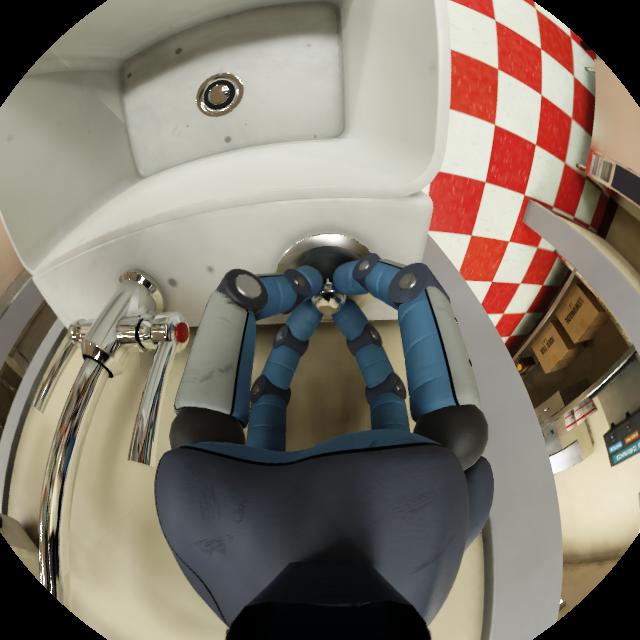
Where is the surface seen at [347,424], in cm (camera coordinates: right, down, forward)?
(1.9, 7.2, 14.8)

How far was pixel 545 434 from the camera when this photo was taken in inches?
40.37

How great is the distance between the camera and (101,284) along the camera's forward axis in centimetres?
15.6

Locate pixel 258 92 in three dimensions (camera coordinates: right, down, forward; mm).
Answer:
(-103, -382, 244)

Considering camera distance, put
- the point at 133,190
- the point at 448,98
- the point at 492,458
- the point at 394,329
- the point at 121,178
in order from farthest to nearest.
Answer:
the point at 121,178
the point at 133,190
the point at 394,329
the point at 492,458
the point at 448,98

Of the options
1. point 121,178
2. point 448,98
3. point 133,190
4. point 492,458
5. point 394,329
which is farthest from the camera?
point 121,178

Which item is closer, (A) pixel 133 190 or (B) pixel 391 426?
(B) pixel 391 426

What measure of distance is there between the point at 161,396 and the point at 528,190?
60.84 inches

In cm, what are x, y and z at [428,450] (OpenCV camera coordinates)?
(1.6, 1.9, 2.7)

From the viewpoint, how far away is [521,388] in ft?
0.45

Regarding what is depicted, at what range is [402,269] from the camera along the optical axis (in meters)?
0.08

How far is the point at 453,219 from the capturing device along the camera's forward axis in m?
0.94

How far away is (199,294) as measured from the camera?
0.567ft

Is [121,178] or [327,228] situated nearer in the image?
[327,228]

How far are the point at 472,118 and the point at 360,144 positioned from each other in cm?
95.3

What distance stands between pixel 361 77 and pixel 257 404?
1.135 ft

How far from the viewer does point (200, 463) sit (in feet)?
0.10

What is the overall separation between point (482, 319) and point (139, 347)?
294mm

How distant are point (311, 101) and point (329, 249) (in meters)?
0.35

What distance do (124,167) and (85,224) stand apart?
0.665ft

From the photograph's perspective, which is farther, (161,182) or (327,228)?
(161,182)

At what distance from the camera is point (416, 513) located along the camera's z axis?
20 millimetres

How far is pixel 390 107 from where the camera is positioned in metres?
0.13
